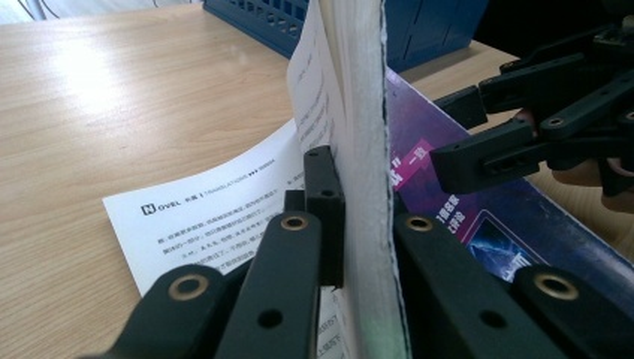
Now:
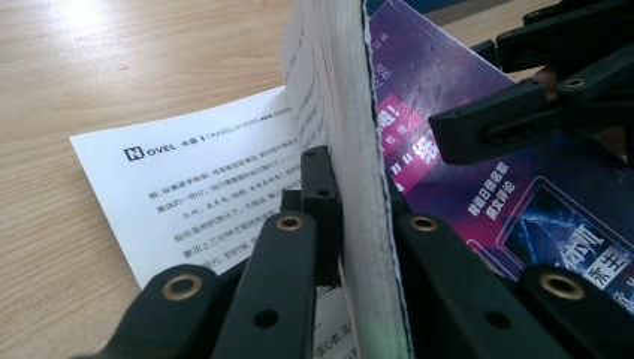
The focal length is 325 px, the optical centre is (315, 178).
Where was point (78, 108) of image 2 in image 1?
[85, 184]
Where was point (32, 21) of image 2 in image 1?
[50, 113]
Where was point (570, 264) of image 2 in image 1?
hidden
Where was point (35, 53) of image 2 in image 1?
[52, 139]
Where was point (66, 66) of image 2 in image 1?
[76, 149]
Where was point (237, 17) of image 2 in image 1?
[218, 96]
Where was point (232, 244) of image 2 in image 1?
hidden
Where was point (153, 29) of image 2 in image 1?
[148, 111]
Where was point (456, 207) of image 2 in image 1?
hidden
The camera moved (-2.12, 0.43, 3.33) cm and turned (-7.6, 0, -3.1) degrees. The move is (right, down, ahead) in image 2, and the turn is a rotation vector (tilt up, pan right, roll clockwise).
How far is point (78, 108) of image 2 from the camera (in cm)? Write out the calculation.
In image 1: (85, 184)
Lens distortion: small
Without the rotation = (85, 184) rotated by (7.6, 0, 3.1) degrees = (84, 128)
Shift in y = 128 - 108 = 20 px
Pixels from centre = 128 - 178 = -50 px
Depth = (focal length * move down - pixels from centre * move ahead) / shift = (325 * 0.43 - (-50) * 3.33) / 20 = (139.75 - (-166.5)) / 20 = 306.25 / 20 = 15.3 cm
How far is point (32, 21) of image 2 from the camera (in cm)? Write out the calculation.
In image 1: (50, 113)
Lens distortion: small
Without the rotation = (50, 113) rotated by (7.6, 0, 3.1) degrees = (45, 52)
Shift in y = 52 - 21 = 31 px
Pixels from centre = 52 - 178 = -126 px
Depth = (focal length * move down - pixels from centre * move ahead) / shift = (325 * 0.43 - (-126) * 3.33) / 31 = (139.75 - (-419.58)) / 31 = 559.33 / 31 = 18.0 cm
